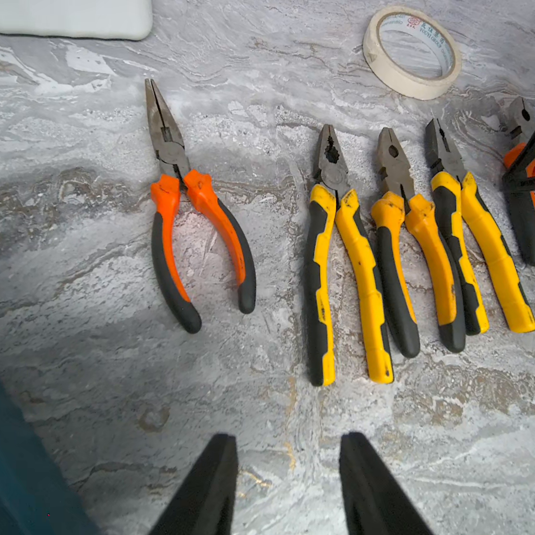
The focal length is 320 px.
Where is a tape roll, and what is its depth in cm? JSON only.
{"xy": [403, 18], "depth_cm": 32.0}
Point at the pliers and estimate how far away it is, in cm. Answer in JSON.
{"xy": [163, 127], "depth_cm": 20.9}
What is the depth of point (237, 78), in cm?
25.8
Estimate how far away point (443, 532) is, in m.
0.183
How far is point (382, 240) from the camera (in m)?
0.222
